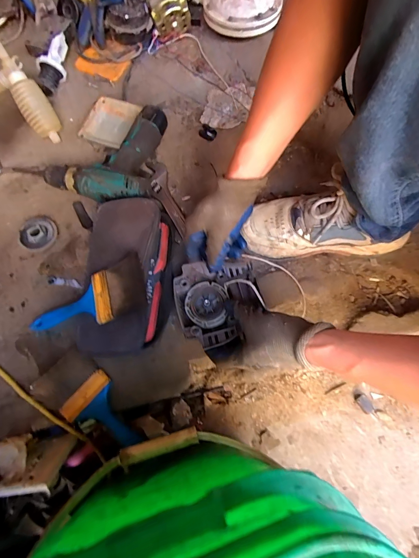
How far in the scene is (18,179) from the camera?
551 mm

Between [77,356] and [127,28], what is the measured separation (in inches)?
26.88

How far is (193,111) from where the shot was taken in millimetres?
619

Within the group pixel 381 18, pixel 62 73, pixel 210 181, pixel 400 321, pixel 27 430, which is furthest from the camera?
pixel 62 73

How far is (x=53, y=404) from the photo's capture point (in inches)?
16.29

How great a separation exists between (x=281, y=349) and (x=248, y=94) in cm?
56.6

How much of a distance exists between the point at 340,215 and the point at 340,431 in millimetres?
341

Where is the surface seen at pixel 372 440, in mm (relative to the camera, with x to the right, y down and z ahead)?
(260, 258, 472)

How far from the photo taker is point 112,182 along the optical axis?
0.49 metres

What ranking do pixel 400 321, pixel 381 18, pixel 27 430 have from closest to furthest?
pixel 381 18
pixel 27 430
pixel 400 321

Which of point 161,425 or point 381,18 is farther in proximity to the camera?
point 161,425

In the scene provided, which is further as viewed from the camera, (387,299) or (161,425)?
(387,299)

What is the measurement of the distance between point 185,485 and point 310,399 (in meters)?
0.27

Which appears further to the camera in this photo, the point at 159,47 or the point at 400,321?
the point at 159,47

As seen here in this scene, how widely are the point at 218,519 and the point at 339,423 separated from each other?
358 millimetres

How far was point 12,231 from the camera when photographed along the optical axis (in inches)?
20.49

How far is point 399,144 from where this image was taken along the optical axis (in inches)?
10.15

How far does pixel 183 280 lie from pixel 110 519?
0.28 m

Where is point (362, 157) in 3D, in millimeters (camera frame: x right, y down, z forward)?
(138, -110, 267)

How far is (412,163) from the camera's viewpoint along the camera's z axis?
0.26 meters

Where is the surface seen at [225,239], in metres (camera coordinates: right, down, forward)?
(0.020, -0.050, 0.369)

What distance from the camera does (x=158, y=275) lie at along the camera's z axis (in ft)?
1.49

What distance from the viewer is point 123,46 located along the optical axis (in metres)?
0.68
